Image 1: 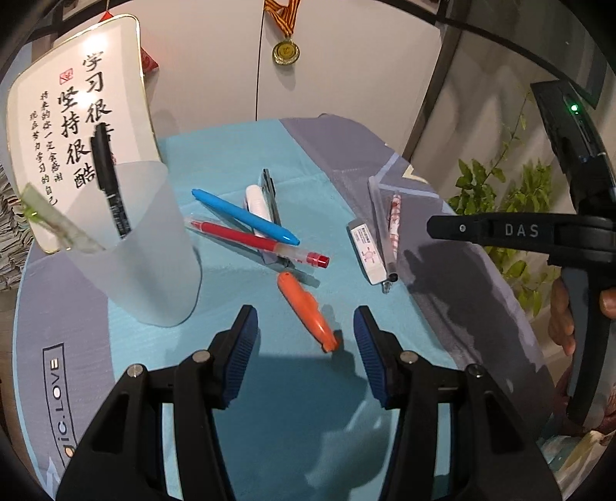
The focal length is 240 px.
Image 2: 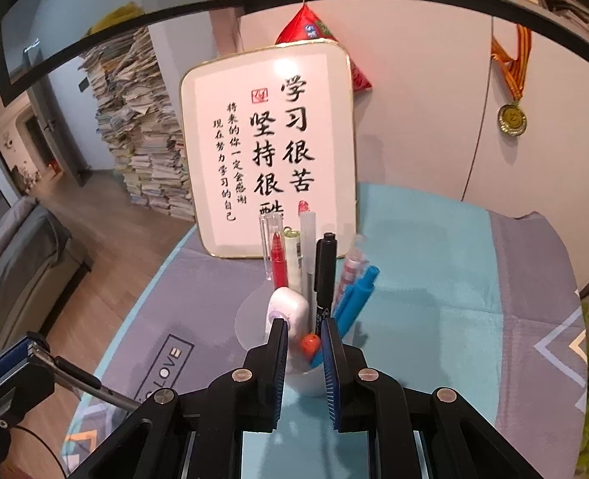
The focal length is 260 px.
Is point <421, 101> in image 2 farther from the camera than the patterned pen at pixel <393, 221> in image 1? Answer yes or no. Yes
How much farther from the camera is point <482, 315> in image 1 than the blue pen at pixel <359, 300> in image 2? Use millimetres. 56
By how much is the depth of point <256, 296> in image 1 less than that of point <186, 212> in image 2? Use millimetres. 1050
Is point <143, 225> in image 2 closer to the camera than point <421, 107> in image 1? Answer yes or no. No
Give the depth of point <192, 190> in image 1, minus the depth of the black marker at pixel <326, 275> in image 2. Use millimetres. 65
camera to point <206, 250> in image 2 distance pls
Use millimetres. 332
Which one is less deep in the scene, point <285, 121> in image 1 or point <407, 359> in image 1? point <407, 359> in image 1
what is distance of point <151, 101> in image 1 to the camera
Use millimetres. 367
